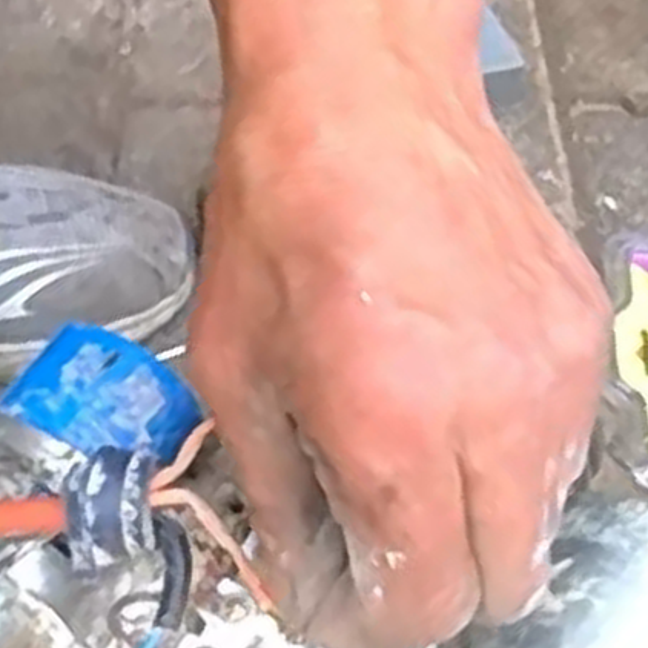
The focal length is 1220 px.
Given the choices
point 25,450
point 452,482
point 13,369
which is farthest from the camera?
point 13,369

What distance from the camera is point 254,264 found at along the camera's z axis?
0.819 feet

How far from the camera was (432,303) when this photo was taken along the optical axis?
23.3 centimetres

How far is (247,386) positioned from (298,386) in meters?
0.026

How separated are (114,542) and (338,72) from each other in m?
0.116

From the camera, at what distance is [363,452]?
0.227 m

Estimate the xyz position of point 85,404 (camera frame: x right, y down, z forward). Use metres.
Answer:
(-0.060, 0.020, 0.312)

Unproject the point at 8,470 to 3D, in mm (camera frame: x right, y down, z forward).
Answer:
(-75, 35, 298)

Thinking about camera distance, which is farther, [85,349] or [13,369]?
[13,369]

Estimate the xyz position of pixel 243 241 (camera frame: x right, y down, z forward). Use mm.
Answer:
(-16, -17, 251)

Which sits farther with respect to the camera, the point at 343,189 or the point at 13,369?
the point at 13,369

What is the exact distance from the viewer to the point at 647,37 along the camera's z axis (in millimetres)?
734

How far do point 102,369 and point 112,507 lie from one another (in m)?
0.051

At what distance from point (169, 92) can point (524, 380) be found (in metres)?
0.497

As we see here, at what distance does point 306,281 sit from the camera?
0.780 feet

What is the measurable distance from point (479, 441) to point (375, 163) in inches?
2.33

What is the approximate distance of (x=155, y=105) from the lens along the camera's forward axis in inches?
26.90

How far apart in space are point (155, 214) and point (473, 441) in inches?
14.24

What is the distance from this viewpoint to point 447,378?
0.229 metres

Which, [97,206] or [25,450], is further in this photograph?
[97,206]

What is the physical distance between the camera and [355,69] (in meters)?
0.252

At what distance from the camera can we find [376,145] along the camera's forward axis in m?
0.246

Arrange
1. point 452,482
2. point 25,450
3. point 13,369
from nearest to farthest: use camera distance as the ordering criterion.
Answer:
point 452,482 < point 25,450 < point 13,369
